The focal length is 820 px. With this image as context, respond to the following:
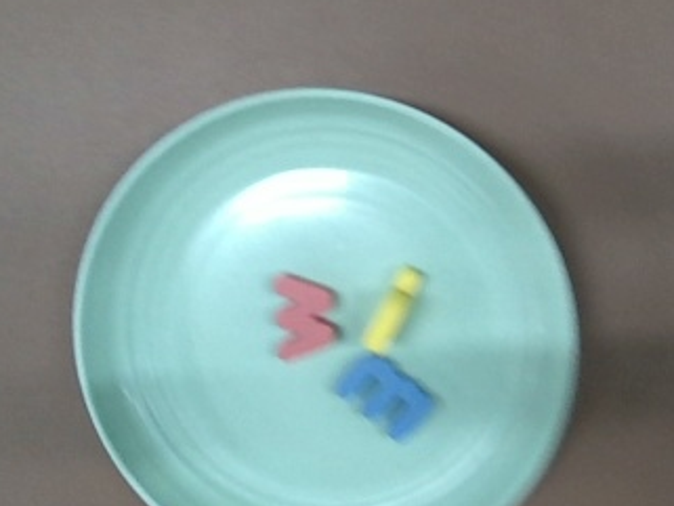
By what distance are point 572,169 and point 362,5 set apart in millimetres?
106

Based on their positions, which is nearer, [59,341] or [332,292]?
[332,292]

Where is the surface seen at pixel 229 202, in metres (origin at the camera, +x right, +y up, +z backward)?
(-0.043, 0.021, -0.338)

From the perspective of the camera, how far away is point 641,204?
0.319 meters

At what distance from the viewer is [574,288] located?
32.8cm

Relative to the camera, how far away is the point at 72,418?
1.212ft

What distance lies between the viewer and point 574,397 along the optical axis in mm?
333

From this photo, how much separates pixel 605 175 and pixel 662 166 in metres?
0.022

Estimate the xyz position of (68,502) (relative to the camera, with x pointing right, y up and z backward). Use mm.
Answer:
(-122, -114, -376)

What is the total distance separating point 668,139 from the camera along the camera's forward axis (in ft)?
1.029

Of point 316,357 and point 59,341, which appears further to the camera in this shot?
point 59,341

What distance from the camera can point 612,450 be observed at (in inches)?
13.14

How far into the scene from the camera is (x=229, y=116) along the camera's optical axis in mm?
317

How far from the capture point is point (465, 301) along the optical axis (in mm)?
330

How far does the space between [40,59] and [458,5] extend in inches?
6.88

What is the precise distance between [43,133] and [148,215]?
0.205 feet

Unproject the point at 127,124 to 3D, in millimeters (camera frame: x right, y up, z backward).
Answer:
(-87, 53, -347)

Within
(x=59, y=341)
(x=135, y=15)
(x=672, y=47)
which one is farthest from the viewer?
(x=59, y=341)

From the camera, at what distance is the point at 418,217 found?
32.8cm

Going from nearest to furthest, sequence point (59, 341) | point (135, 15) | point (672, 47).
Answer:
point (672, 47), point (135, 15), point (59, 341)

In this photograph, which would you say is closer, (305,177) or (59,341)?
(305,177)

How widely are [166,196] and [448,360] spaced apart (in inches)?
5.21
